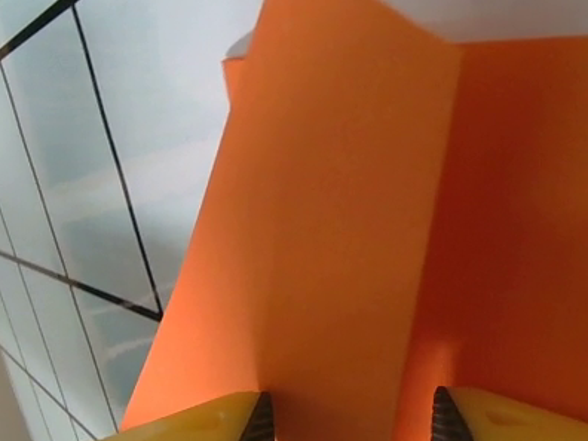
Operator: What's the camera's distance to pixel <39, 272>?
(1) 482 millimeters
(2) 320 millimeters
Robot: (2)
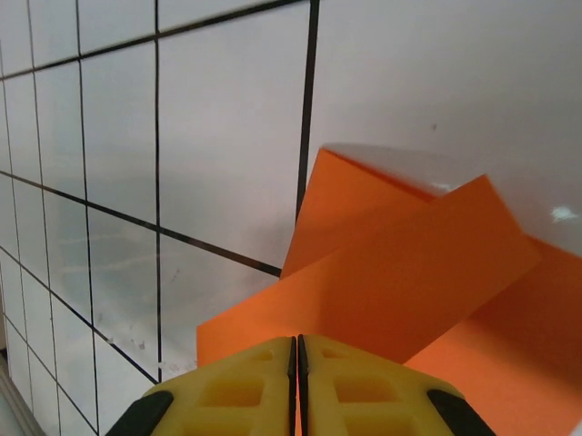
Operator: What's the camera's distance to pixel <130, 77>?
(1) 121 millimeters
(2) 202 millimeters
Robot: (2)
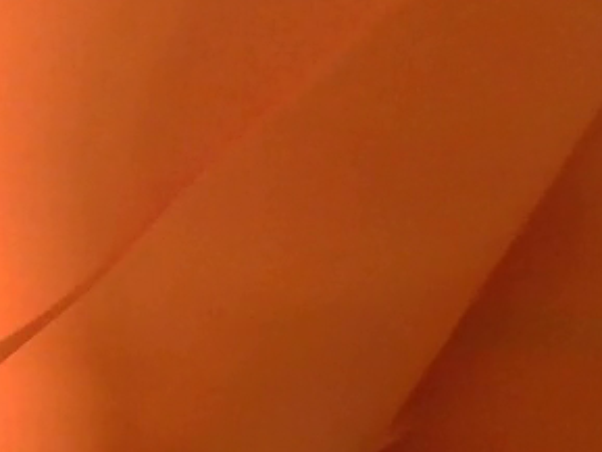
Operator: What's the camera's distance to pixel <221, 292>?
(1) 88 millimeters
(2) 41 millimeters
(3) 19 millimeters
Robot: (1)
